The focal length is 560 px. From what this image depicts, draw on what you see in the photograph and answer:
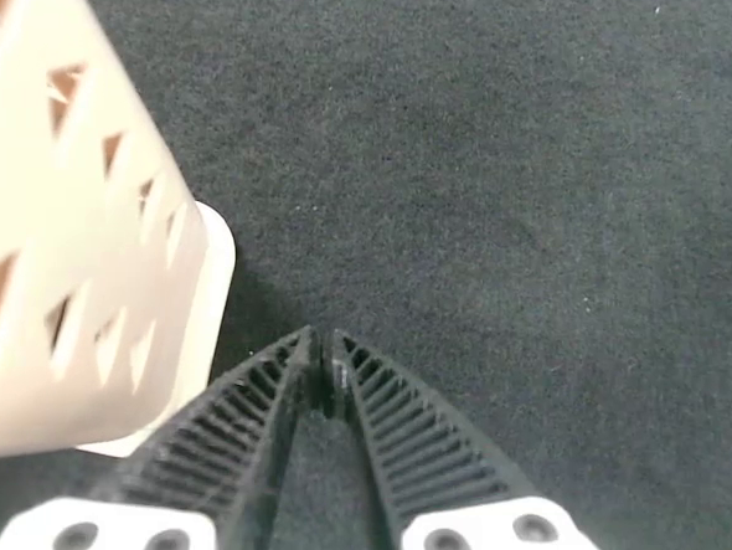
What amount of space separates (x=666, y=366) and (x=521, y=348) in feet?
0.144

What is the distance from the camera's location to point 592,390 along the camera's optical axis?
16.2cm

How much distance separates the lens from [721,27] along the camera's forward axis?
201mm

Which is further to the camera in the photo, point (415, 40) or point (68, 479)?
point (415, 40)

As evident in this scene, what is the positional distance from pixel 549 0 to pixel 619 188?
7.4 cm

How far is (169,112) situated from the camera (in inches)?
6.95

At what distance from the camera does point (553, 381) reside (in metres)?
0.162

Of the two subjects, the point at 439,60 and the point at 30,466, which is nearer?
the point at 30,466

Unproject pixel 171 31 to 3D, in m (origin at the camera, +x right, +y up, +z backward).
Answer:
(-0.064, 0.080, -0.185)

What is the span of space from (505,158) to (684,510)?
4.51 inches

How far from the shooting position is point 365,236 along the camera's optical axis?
0.170 m

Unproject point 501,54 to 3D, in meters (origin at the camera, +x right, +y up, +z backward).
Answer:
(0.047, 0.076, -0.191)

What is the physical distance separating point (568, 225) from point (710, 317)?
51mm

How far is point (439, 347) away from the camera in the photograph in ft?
0.533

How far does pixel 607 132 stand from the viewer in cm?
18.6

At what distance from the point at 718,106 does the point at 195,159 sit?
0.580ft

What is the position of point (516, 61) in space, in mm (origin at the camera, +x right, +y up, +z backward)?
(52, 73, -191)

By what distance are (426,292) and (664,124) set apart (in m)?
0.102

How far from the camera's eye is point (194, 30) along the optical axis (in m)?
0.185

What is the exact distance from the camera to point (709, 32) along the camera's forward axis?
0.200 metres
